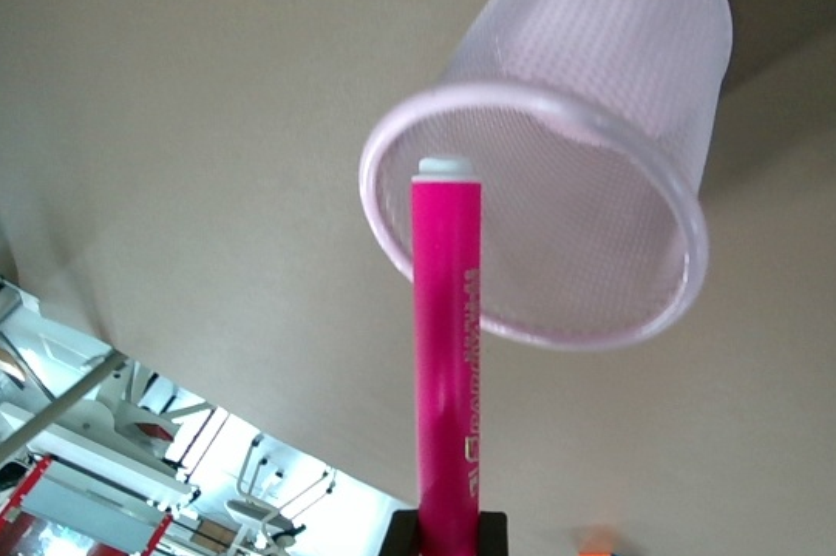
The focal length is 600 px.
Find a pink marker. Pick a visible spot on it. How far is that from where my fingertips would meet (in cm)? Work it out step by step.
Where the fingertips would meet: pixel (447, 546), depth ≈ 16.4 cm
Pink marker: pixel (444, 186), depth ≈ 11.5 cm
Ahead = object depth - fingertip depth = 11.5 - 16.4 = -4.9 cm
Right of the fingertips ≈ 0.2 cm
Down from the fingertips ≈ -8.8 cm
Straight-line distance = √(ahead² + right² + down²) = √((-4.9)² + 0.2² + (-8.8)²) = 10.1 cm
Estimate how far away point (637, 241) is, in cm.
18.5
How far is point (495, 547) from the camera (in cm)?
13.9
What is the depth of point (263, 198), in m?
0.335
